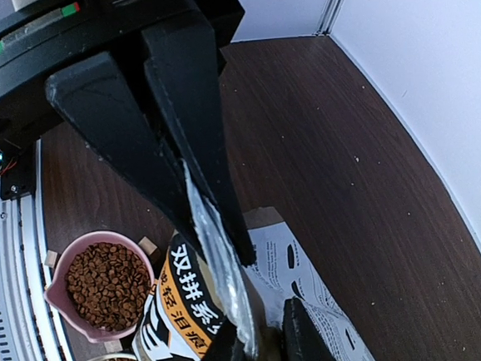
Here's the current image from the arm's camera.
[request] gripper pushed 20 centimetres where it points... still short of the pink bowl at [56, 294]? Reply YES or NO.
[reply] NO
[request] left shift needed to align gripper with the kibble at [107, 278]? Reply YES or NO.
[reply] YES
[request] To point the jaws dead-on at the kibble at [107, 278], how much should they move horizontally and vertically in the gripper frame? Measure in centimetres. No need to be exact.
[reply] left by 18, then down by 14
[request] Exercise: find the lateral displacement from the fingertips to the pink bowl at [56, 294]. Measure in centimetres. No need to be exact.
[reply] left by 23
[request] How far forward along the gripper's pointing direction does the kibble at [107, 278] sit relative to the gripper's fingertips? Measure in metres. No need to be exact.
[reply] 0.13
